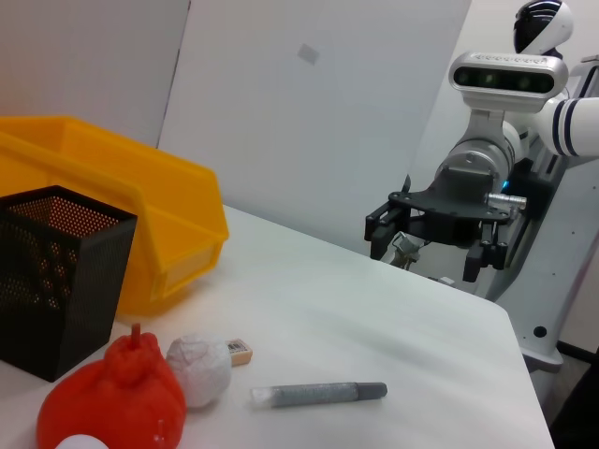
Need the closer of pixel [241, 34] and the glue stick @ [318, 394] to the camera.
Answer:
Pretty sure it's the glue stick @ [318, 394].
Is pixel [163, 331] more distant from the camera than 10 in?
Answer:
Yes
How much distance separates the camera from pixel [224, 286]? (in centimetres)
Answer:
62 cm or so.
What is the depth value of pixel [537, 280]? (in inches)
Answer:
That's 80 in.
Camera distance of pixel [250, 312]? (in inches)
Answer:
23 in from the camera.
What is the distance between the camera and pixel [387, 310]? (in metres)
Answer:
Maybe 0.70 m.
